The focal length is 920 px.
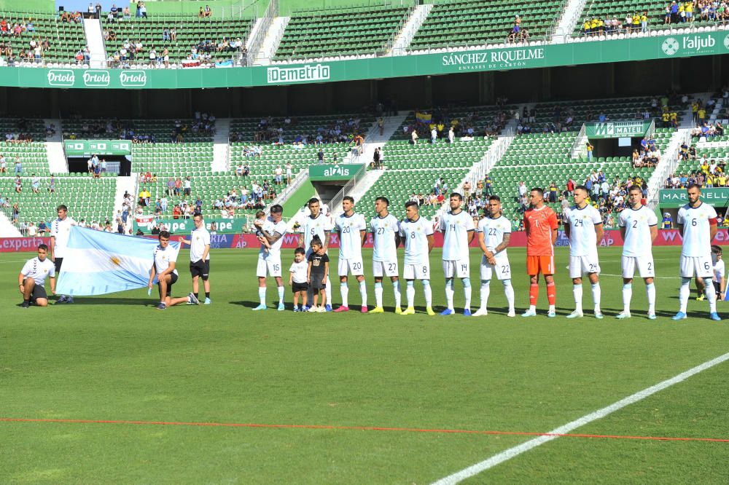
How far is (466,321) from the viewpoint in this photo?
1470 cm

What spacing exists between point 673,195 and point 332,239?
52.5ft

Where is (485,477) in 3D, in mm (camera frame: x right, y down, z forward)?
(792, 1544, 6016)

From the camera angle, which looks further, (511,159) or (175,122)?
(175,122)

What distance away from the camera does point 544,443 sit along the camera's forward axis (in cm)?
679

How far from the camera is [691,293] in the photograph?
19.3 meters

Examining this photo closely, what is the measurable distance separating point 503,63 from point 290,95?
615 inches

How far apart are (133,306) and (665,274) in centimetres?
1359

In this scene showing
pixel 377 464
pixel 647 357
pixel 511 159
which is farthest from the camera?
pixel 511 159

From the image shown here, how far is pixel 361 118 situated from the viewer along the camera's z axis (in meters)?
56.8

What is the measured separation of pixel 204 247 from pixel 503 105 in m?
38.8

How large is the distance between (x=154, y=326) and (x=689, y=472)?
10.2m

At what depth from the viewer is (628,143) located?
48812 mm

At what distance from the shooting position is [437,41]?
53969 millimetres

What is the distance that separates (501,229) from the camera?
1545 cm

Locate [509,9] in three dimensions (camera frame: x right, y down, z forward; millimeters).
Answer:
(8593, -13830, 54406)

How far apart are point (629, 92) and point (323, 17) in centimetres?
1999

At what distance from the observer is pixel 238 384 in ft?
30.9

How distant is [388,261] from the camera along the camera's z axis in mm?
16219

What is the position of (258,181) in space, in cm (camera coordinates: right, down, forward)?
(-601, -345, 5194)

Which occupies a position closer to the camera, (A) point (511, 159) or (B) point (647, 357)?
(B) point (647, 357)

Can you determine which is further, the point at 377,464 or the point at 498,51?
the point at 498,51

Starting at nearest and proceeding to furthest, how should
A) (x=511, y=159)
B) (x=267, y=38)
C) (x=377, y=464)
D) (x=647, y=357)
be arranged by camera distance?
(x=377, y=464)
(x=647, y=357)
(x=511, y=159)
(x=267, y=38)
